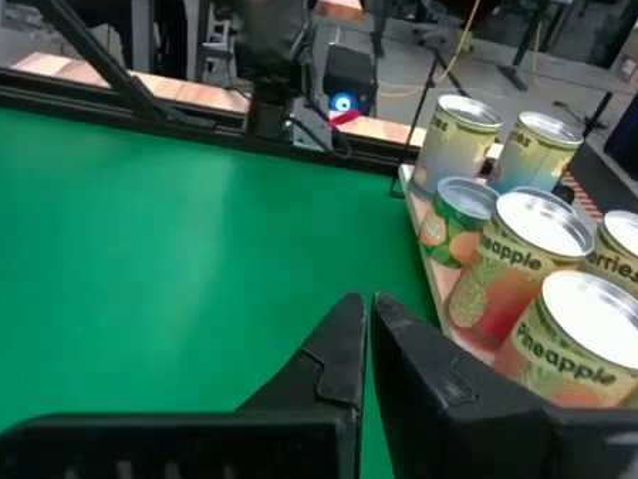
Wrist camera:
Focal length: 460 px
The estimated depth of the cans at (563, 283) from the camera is 0.25m.
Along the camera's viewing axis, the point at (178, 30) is 1.79m out.
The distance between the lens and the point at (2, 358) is 0.31m.
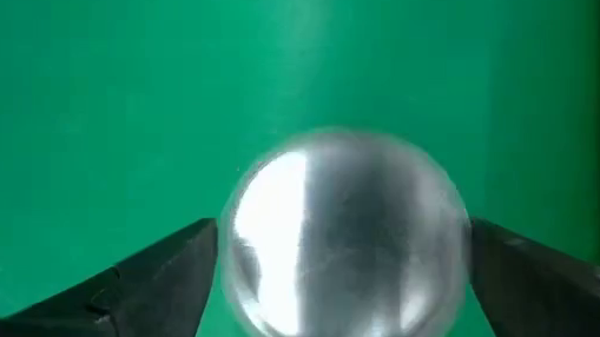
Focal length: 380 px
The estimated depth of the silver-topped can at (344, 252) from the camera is 0.10m.
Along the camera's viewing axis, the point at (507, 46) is 0.22m out.
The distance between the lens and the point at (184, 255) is 0.08m.
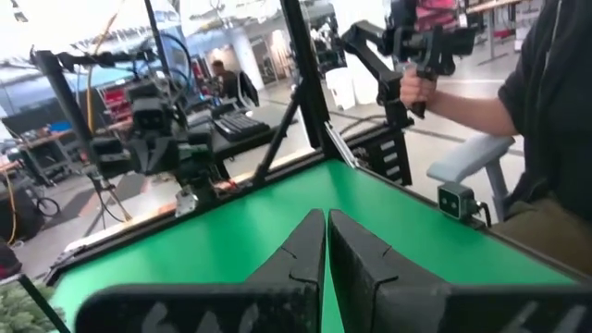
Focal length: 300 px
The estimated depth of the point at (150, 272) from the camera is 0.59m.
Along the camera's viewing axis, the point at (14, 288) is 0.42m out.
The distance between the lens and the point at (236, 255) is 0.56m.
